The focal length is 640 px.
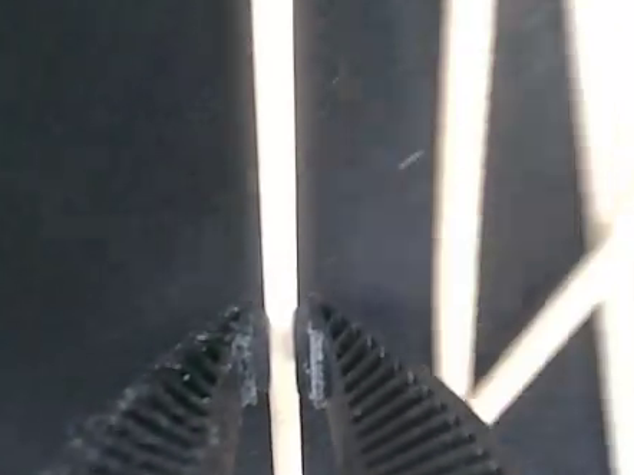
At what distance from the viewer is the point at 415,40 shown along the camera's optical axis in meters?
0.12

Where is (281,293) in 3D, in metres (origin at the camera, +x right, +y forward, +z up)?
(-0.008, 0.142, -0.012)

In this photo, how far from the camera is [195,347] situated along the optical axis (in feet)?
0.39

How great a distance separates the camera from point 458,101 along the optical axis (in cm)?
12.8

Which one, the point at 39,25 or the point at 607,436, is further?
the point at 607,436

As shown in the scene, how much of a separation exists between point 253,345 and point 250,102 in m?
0.05

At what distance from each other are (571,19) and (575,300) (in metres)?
0.06

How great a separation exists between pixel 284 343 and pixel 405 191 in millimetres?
43

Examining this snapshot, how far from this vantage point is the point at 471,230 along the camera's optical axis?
13.8 centimetres

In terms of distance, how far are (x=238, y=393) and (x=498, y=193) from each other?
0.07 m

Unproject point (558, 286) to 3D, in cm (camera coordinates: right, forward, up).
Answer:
(5.4, 14.3, -1.1)

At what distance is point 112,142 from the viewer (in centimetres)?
13.0

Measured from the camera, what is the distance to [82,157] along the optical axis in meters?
0.13

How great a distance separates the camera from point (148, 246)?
13.7 cm

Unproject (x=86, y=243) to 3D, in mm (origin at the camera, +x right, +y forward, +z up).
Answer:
(-48, 137, -1)

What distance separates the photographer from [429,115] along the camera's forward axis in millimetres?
127

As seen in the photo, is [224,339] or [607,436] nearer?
[224,339]

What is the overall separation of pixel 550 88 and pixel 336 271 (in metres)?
0.06

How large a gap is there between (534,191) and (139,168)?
8.1 centimetres

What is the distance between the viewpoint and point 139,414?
100 mm

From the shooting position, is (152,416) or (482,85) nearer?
(152,416)
